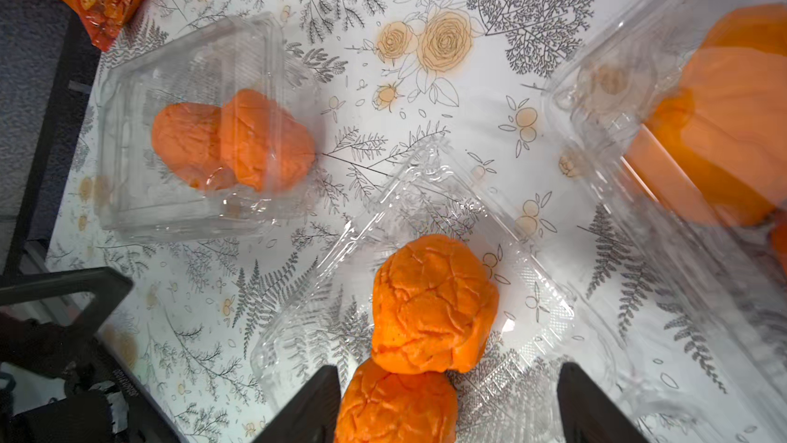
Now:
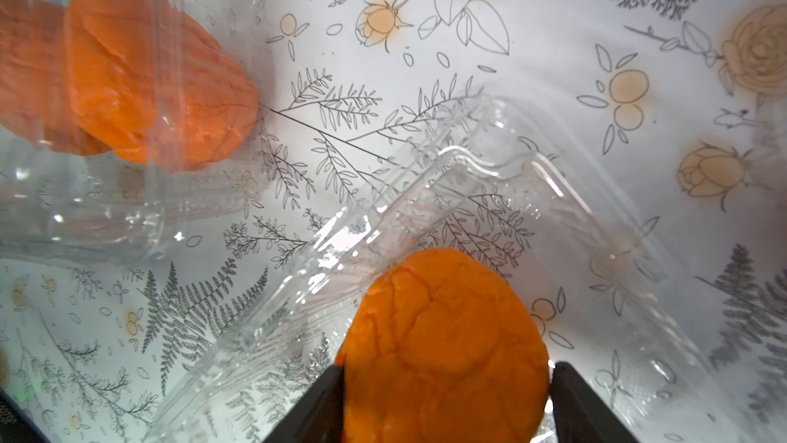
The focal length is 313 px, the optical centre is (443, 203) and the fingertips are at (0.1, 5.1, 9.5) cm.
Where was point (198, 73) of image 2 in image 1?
[285, 133]
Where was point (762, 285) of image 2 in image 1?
[616, 226]
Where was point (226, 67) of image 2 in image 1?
[298, 129]
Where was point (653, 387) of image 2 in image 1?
[560, 304]
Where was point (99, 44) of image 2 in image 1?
[241, 121]
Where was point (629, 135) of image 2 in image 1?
[529, 145]
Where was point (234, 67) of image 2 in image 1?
[303, 129]
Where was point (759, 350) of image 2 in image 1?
[620, 269]
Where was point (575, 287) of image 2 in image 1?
[507, 243]
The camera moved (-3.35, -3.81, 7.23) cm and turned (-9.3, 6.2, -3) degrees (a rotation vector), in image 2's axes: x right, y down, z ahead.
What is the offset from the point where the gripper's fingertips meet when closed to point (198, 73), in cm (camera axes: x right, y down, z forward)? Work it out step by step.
In image 1: (285, 133)
Lens distortion: small
Corrected for the turn = (285, 133) rotated by (9.3, -6.2, 3) degrees = (235, 60)
Disparity in x = 235 - 198 = 37 px
Pixels from centre = 235 - 443 = -208 px
Depth = (focal length * move right - pixels from centre * move ahead) / disparity = (313 * (-3.35) - (-208) * 7.23) / 37 = (-1048.55 - (-1503.84)) / 37 = 455.29 / 37 = 12.3 cm
Right of the camera ~ -9.7 cm
Down from the camera ~ -4.7 cm
From the fingertips = (right, down, depth) - fingertips = (-9.7, -4.7, 12.3) - (0.1, 5.1, 9.5) = (-9.8, -9.8, 2.8) cm
Between the fingers? no
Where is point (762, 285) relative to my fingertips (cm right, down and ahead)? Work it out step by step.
In image 1: (616, 226)
Lens distortion: small
Corrected for the turn = (616, 226) rotated by (9.3, -6.2, 3) degrees = (574, 183)
Disparity in x = 574 - 762 = -188 px
Pixels from centre = 574 - 443 = 131 px
Depth = (focal length * move right - pixels from centre * move ahead) / disparity = (313 * (-3.35) - 131 * 7.23) / (-188) = (-1048.55 - 947.13) / (-188) = -1995.68 / (-188) = 10.6 cm
Right of the camera ~ 10.8 cm
Down from the camera ~ 2.6 cm
From the fingertips = (right, down, depth) - fingertips = (10.8, 2.6, 10.6) - (0.1, 5.1, 9.5) = (10.7, -2.5, 1.1) cm
Between the fingers? no
